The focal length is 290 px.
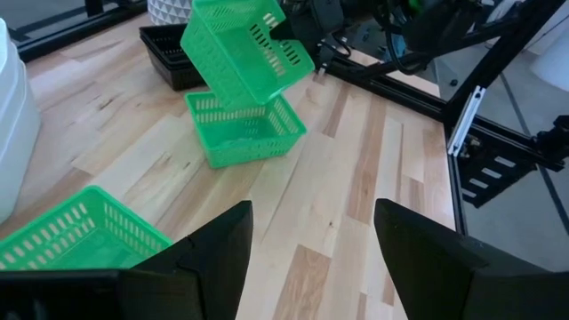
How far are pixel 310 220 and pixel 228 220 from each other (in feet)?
1.046

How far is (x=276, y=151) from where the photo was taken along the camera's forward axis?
1.448 feet

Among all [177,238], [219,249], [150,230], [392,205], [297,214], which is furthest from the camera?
[297,214]

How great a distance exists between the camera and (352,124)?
0.569m

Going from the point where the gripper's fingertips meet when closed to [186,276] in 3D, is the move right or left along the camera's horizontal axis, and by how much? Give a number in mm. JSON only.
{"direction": "left", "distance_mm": 30}

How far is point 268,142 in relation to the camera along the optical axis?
1.354 feet

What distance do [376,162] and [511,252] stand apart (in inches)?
67.54

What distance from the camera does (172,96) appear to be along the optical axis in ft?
1.585

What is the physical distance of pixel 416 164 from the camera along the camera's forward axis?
541mm

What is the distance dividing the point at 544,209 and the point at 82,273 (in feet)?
8.963

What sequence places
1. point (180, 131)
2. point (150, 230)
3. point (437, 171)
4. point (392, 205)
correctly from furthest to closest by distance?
point (437, 171)
point (180, 131)
point (150, 230)
point (392, 205)

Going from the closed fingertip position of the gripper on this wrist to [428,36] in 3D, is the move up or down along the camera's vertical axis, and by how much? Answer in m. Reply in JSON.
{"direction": "up", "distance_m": 0.149}

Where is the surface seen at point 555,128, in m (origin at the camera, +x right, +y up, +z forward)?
(0.606, 0.079, 0.645)

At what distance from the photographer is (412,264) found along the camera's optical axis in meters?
0.080

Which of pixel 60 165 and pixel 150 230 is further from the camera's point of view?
pixel 60 165

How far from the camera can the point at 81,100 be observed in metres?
0.423

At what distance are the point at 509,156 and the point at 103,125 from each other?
825 mm

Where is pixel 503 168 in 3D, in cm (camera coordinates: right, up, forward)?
(52.3, -1.3, 68.9)

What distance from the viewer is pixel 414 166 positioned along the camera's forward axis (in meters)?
0.534

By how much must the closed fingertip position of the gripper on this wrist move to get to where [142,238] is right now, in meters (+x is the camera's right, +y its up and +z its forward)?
(-0.154, -0.056, 0.175)

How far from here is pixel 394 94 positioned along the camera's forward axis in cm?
66.7

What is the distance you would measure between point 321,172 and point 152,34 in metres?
0.375

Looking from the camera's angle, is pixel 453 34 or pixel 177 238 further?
pixel 177 238

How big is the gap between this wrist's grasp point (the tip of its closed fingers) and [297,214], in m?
0.290

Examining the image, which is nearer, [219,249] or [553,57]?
[219,249]

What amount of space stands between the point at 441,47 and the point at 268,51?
21.8cm

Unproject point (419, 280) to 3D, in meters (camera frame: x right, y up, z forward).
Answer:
(0.035, -0.031, 0.077)
